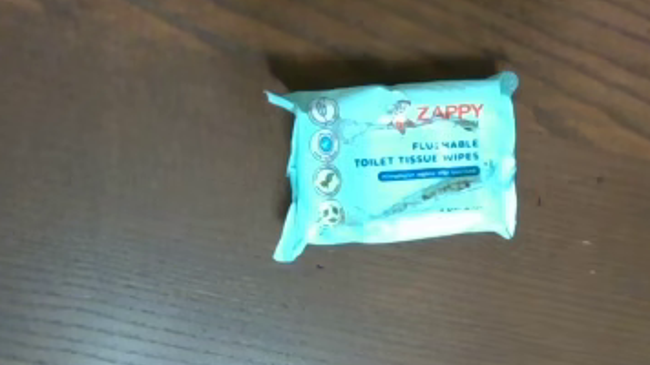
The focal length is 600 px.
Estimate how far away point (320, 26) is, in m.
0.286
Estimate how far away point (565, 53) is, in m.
0.315
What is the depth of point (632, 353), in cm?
35.6
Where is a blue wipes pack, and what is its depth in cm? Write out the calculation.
Position in the image: (402, 170)
Endpoints: (289, 176), (513, 157)
Size in pixels = sqrt((513 - 289)**2 + (176 - 157)**2) = 225 px
Physical size ~ 10.8 cm
Depth = focal length * physical size / size in pixels = 600 * 10.8 / 225 = 28.8 cm
